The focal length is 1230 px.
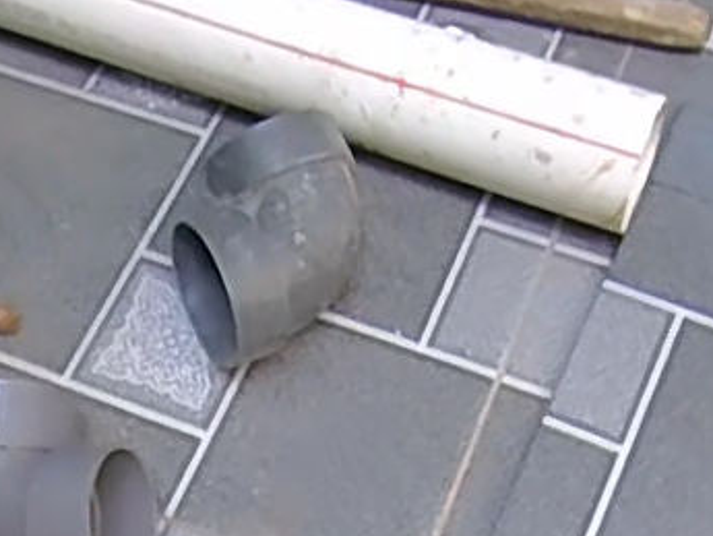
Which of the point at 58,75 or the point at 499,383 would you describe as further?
the point at 58,75

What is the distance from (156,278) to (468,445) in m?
0.229

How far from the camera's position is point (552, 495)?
69.8 cm

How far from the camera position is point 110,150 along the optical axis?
0.848 meters

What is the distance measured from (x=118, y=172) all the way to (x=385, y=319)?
0.710 ft

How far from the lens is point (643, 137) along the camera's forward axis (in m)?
0.720

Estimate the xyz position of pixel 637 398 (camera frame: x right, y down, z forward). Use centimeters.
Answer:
(16.6, 7.7, 72.3)

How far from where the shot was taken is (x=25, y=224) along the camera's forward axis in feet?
2.684

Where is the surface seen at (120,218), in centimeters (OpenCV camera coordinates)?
(-15.6, -3.3, 81.9)

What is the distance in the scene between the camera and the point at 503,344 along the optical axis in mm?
750

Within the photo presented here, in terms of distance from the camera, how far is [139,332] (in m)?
0.774

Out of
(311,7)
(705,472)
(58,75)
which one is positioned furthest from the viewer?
(58,75)

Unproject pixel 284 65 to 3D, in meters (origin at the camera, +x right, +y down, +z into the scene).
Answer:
(-0.046, -0.129, 0.784)

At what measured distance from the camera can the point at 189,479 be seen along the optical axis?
2.379ft

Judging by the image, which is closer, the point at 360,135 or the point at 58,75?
the point at 360,135

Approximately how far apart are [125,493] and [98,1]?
1.097ft

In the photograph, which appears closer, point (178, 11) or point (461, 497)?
point (461, 497)

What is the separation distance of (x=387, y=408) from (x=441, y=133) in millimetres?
171

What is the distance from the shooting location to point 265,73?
79.1 cm

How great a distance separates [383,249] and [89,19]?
25.2cm

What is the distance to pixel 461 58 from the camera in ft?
2.490

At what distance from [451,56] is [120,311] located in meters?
0.262

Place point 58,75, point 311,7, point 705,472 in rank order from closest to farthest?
1. point 705,472
2. point 311,7
3. point 58,75
